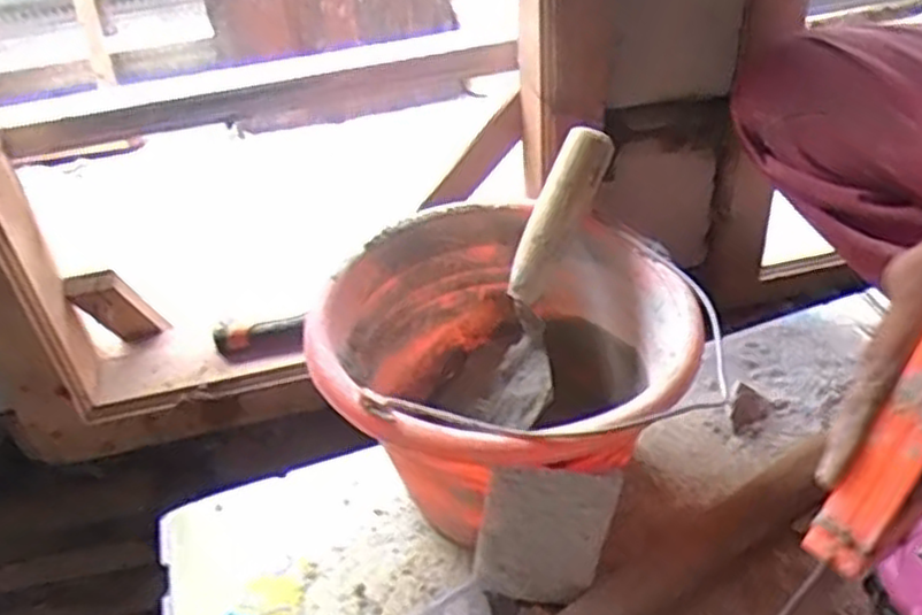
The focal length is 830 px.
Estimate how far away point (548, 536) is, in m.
0.48
